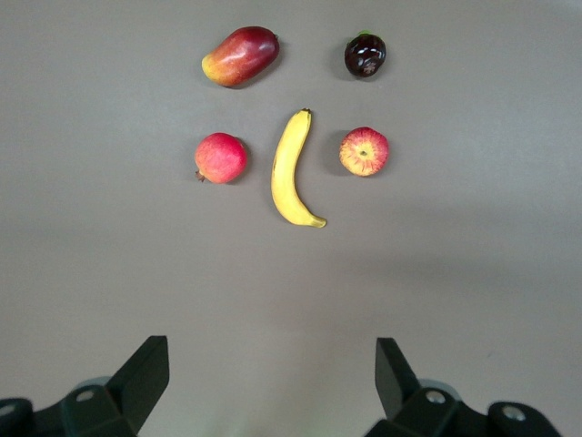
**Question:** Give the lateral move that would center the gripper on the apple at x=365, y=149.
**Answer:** 4.5 inches right

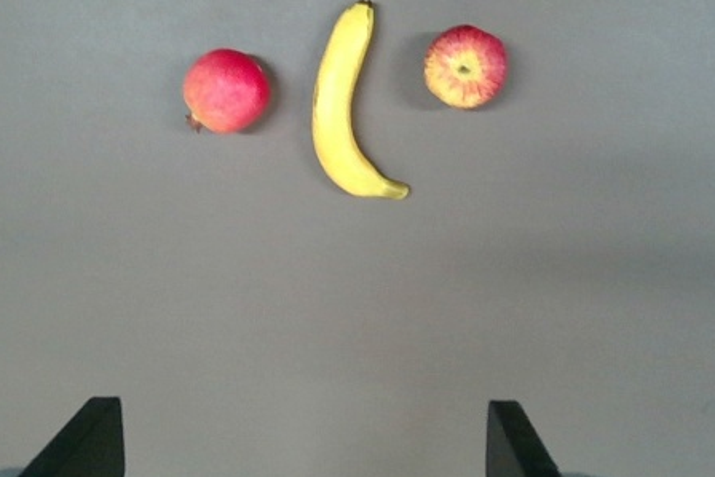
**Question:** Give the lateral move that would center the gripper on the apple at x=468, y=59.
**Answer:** 4.6 inches right

